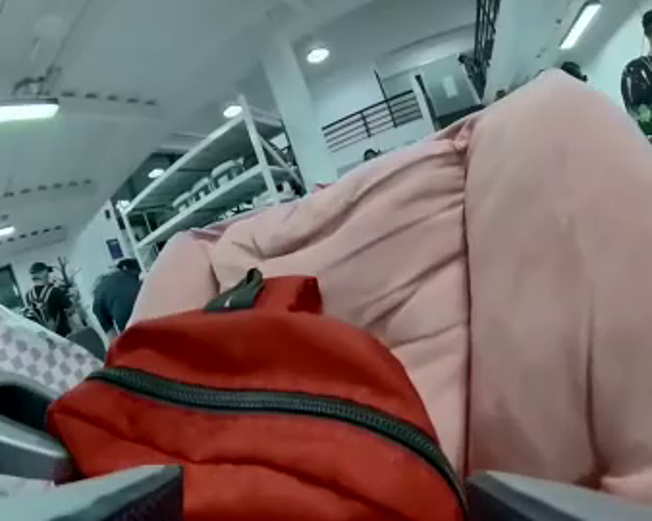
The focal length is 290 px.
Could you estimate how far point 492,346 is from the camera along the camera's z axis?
0.18 meters

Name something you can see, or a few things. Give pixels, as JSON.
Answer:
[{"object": "backpack", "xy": [271, 464]}]

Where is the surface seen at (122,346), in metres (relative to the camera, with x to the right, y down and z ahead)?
(-0.131, 0.049, 0.158)

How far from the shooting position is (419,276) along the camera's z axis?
0.27 metres

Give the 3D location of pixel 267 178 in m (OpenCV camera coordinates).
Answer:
(-0.432, -0.623, 2.206)

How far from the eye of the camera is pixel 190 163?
2.53 meters

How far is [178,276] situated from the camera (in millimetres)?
460

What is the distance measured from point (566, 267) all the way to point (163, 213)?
3.59m

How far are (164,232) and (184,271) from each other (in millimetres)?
2796

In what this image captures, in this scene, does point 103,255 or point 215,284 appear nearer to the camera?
point 215,284

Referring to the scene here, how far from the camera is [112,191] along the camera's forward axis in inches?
170.40

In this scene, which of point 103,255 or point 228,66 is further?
point 103,255

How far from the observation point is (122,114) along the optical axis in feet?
8.90

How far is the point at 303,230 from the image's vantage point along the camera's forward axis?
1.119 ft

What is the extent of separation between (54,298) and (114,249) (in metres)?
3.85

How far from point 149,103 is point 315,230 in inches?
150.11

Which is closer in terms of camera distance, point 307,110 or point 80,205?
point 307,110

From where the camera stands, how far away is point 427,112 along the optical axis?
4.23m
